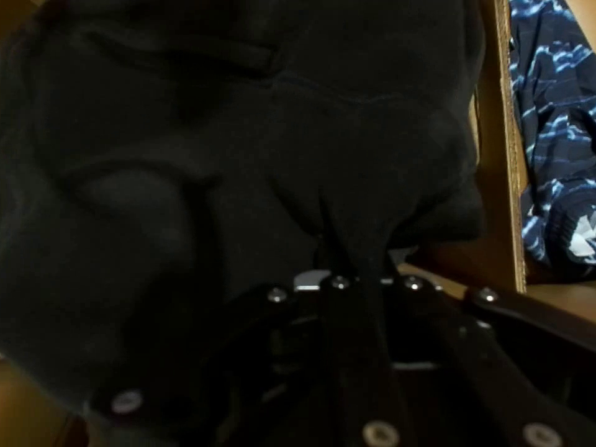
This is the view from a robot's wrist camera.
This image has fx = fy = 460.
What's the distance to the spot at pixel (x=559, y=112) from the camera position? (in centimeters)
62.3 cm

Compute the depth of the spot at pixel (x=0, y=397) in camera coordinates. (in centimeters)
38.2 cm

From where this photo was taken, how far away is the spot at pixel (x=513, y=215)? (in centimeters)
32.4 cm

